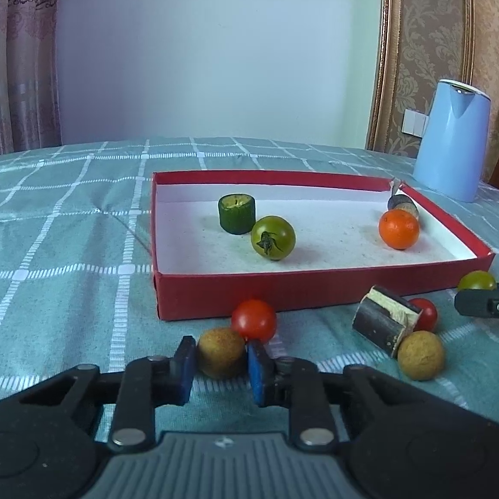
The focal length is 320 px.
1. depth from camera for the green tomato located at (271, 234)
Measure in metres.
0.234 metres
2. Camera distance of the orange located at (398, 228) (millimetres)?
275 millimetres
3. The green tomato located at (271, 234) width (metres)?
0.034 metres
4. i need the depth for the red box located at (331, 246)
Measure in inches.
11.0 inches
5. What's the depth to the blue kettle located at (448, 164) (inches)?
18.9 inches
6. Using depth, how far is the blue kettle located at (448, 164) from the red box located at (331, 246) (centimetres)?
42.8 centimetres
